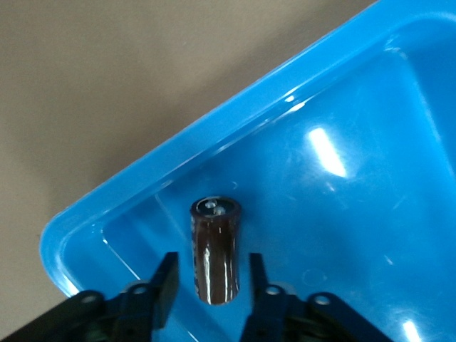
**What's the overall length of the capacitor?**
Approximately 6.2 cm.

**What's the grasp width for the capacitor?**
Approximately 2.5 cm.

**From this vantage point, how far off is the capacitor?**
Approximately 14.3 cm.

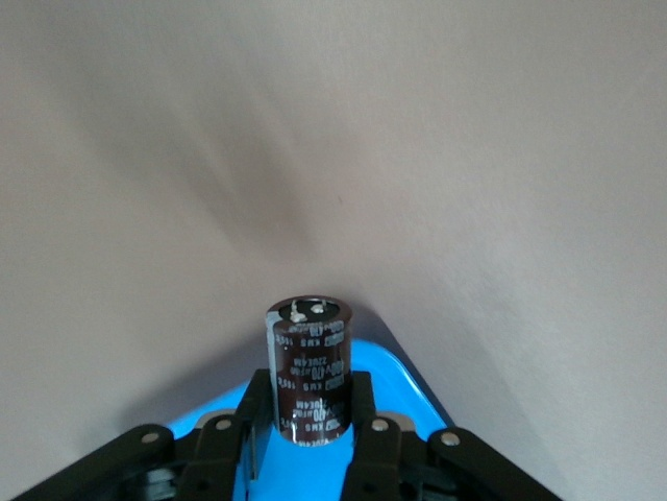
**What's the overall length of the electrolytic capacitor?**
Approximately 5.2 cm.

**What's the grasp width for the electrolytic capacitor?**
Approximately 2.8 cm.

**From this vantage point, how far off is the electrolytic capacitor?**
Approximately 13.2 cm.

